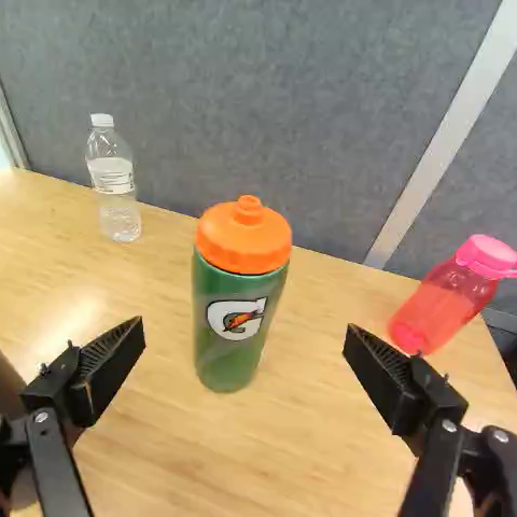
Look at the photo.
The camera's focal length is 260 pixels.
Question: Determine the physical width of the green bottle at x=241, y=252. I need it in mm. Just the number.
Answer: 65

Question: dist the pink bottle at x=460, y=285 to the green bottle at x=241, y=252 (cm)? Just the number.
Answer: 27.6

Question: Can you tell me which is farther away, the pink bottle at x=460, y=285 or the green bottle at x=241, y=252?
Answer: pink bottle

